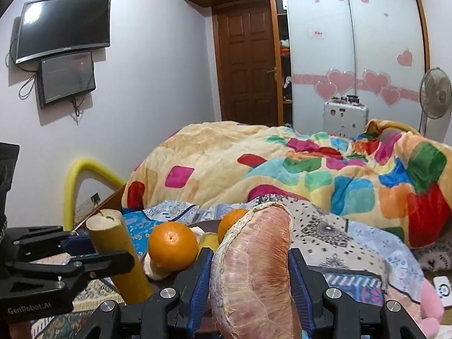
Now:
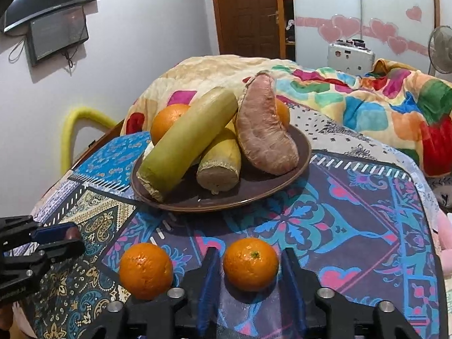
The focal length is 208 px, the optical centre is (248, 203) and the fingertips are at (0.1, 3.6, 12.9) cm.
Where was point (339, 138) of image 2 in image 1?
[316, 249]
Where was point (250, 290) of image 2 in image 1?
out of view
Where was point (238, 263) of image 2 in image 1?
out of view
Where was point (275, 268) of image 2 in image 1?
out of view
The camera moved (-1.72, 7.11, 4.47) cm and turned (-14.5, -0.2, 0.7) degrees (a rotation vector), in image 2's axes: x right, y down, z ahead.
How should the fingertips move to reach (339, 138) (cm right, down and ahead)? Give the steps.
In image 1: (316, 249)
Lens distortion: too large to triangulate
Estimated depth ≈ 22.6 cm
Right of the camera ≈ 11.0 cm
Down from the camera ≈ -7.9 cm
Offset = (right, down, depth) − fingertips = (11.0, -7.9, 22.6) − (0.1, 3.6, 12.9) = (10.9, -11.5, 9.7) cm
Between the fingers? no
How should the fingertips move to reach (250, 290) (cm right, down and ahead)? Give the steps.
In image 1: out of view, so can't triangulate
Estimated depth ≈ 11.3 cm
Right of the camera ≈ 0.1 cm
Down from the camera ≈ 5.0 cm
Offset = (right, down, depth) − fingertips = (0.1, 5.0, 11.3) − (0.1, 3.6, 12.9) = (0.0, 1.4, -1.6) cm
Between the fingers? yes
